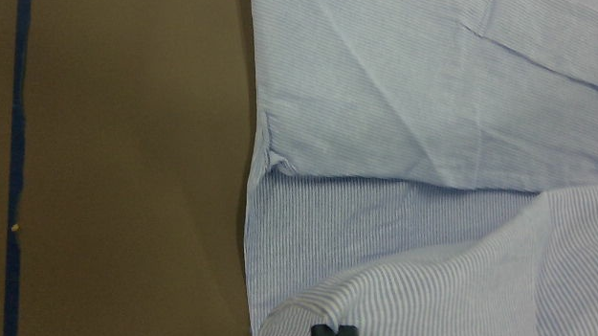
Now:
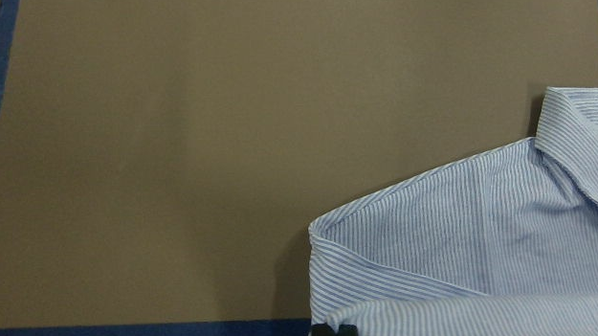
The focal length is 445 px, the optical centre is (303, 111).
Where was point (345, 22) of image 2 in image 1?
out of view
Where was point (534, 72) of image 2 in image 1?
out of view
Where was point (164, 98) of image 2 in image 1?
out of view
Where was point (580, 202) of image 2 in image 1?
out of view
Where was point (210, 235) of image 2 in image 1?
out of view
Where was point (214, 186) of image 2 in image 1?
out of view
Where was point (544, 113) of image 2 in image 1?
out of view
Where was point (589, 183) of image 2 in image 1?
out of view
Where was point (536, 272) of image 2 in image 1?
out of view
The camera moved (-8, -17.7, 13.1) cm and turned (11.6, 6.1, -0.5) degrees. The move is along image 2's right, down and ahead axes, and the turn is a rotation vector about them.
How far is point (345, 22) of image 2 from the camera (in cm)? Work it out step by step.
Match in image 1: out of view, so can't triangulate
Estimated depth ~ 27.9 cm
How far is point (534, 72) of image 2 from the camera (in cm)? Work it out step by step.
Match in image 1: out of view, so can't triangulate
Estimated depth ~ 30.4 cm
